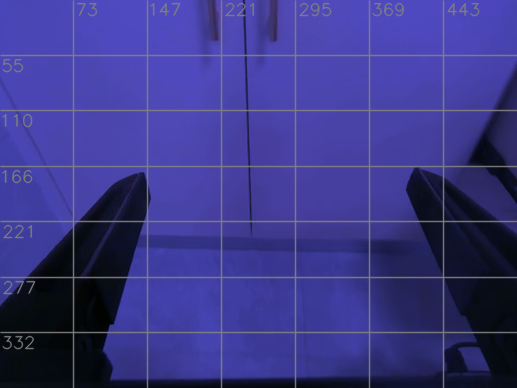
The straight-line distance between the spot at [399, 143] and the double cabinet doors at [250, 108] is 11.2 in.
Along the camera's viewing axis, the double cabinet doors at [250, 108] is 23.8 in out.
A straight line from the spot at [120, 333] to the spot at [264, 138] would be 22.0 in long.
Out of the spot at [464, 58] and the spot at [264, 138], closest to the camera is the spot at [464, 58].
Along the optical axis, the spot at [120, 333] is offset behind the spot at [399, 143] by 5.9 in.
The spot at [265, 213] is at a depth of 31.1 in.
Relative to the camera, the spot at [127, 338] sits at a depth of 31.3 in.
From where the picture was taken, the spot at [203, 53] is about 21.2 in away.
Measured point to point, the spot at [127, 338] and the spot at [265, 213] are 16.9 in apart.
